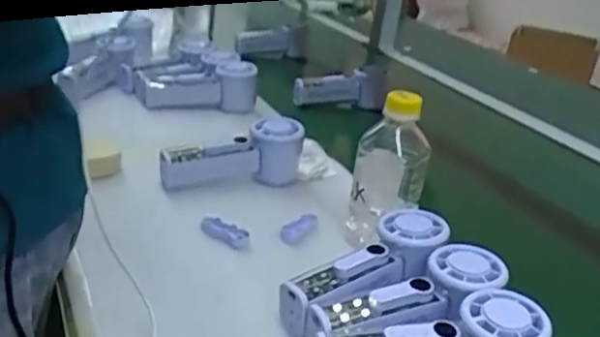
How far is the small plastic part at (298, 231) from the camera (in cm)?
60.1
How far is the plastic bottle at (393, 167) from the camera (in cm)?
58.0
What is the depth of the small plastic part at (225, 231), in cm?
57.4
